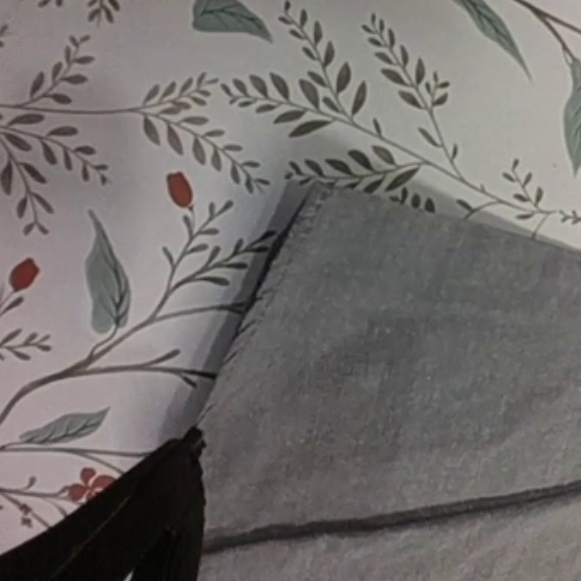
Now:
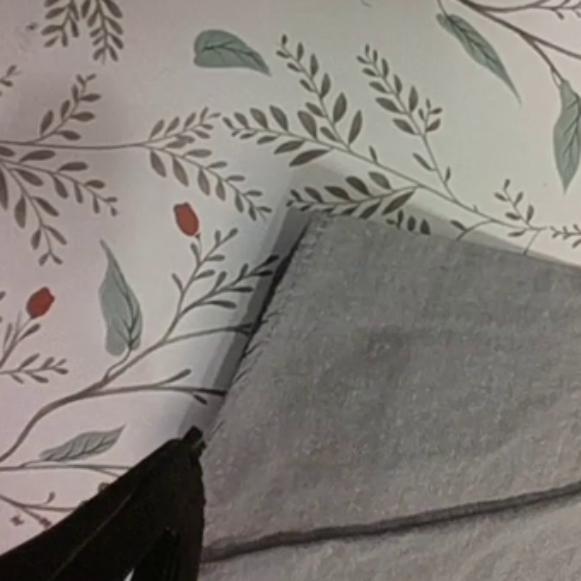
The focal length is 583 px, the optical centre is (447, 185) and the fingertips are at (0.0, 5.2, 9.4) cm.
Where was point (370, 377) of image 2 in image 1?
[369, 363]
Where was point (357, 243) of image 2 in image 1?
[359, 219]
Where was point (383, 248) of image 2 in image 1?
[385, 226]
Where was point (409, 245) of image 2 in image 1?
[413, 223]
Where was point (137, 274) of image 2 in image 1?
[126, 246]
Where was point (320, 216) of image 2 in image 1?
[320, 187]
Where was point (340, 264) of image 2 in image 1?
[340, 240]
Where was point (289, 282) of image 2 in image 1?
[285, 258]
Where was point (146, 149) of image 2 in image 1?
[139, 115]
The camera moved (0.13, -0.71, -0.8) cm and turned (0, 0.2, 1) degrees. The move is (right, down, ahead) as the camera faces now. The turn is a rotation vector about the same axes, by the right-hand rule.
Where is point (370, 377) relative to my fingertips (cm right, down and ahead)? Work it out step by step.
Same point in image 1: (369, 363)
Lens distortion: too large to triangulate
Depth ≈ 18.3 cm
Right of the camera ≈ -2.5 cm
Down from the camera ≈ 6.3 cm
From the fingertips = (right, down, depth) - fingertips = (-2.5, 6.3, 18.3) - (0.0, 5.2, 9.4) = (-2.5, 1.1, 8.9) cm
Between the fingers? no
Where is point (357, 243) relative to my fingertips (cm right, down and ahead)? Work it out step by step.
Same point in image 1: (359, 219)
Lens distortion: small
Without the rotation = (359, 219) rotated by (0, -0.2, -1) degrees = (358, 221)
Parallax in y = 221 - 243 = -22 px
Pixels from centre = 221 - 185 = 36 px
Depth = (focal length · move down - pixels from centre · move ahead) / parallax = (583 · (-0.71) - 36 · (-0.8)) / (-22) = (-413.93 - (-28.8)) / (-22) = -385.13 / (-22) = 17.5 cm
Right of the camera = (x - centre x) · depth / focal length = (357 - 447) · 17.5 / 583 = -2.7 cm
Down from the camera = (y - centre y) · depth / focal length = (243 - 185) · 17.5 / 583 = 1.7 cm
From the fingertips = (right, down, depth) - fingertips = (-2.7, 1.7, 17.5) - (0.0, 5.2, 9.4) = (-2.7, -3.5, 8.1) cm
Between the fingers? no
